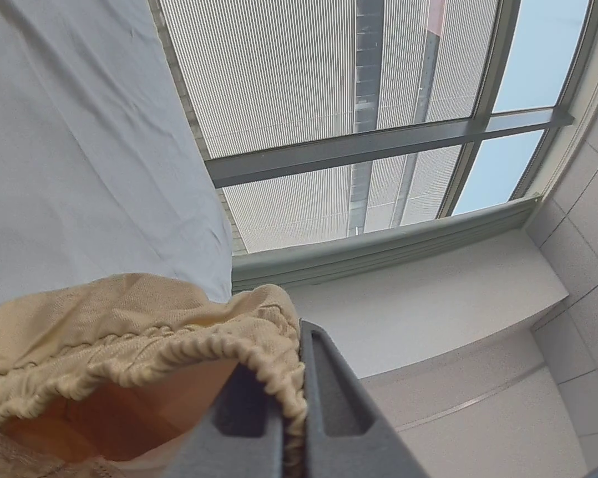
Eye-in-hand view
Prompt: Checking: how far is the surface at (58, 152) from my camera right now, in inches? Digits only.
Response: 13.5

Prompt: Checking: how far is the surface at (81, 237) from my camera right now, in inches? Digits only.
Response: 15.6

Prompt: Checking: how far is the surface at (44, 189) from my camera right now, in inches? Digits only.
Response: 12.5

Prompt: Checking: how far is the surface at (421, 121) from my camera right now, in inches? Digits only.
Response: 59.3

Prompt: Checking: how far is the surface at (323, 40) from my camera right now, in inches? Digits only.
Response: 40.7

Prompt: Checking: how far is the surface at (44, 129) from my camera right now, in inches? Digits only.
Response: 12.1

